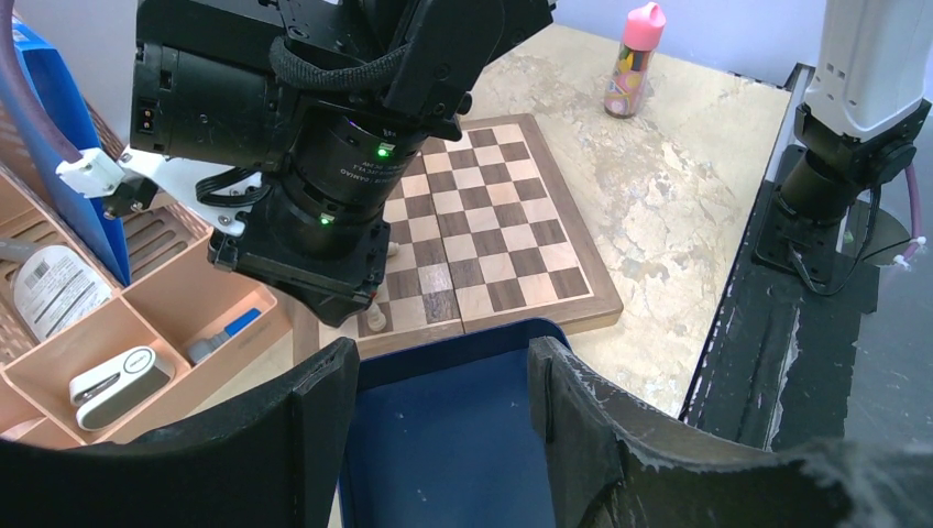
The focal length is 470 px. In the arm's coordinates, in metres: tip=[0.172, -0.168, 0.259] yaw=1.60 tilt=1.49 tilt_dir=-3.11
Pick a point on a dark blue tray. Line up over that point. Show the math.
Dark blue tray: at (445, 466)
Going straight down, the gripper lands at: (470, 509)
Error right in the picture: about -0.019 m
Error up in the picture: about 0.030 m
Picture right, in the arm's axes = (cos(yaw), sin(yaw)) = (cos(1.60), sin(1.60)) = (-0.029, 1.000)
Picture up, in the arm's axes = (-sin(yaw), cos(yaw)) = (-1.000, -0.029)
Move = error right * picture right + error up * picture up = -0.019 * (-0.029, 1.000) + 0.030 * (-1.000, -0.029) = (-0.029, -0.020) m
New position = tip + move = (0.172, -0.168) + (-0.029, -0.020) = (0.143, -0.188) m
Distance to move = sqrt((-0.029)^2 + (-0.020)^2) = 0.035 m
Lined up before the move (within 0.02 m)? 0.035 >= 0.02, so no
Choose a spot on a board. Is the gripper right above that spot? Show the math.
Board: at (496, 264)
Going straight down, the gripper lands at: (470, 509)
Error right in the picture: about 0.025 m
Error up in the picture: about 0.203 m
Picture right, in the arm's axes = (cos(yaw), sin(yaw)) = (cos(1.60), sin(1.60)) = (-0.029, 1.000)
Picture up, in the arm's axes = (-sin(yaw), cos(yaw)) = (-1.000, -0.029)
Move = error right * picture right + error up * picture up = 0.025 * (-0.029, 1.000) + 0.203 * (-1.000, -0.029) = (-0.204, 0.019) m
New position = tip + move = (0.172, -0.168) + (-0.204, 0.019) = (-0.032, -0.149) m
Distance to move = sqrt((-0.204)^2 + 0.019^2) = 0.205 m
Lined up (within 0.02 m)? 0.205 >= 0.02, so no
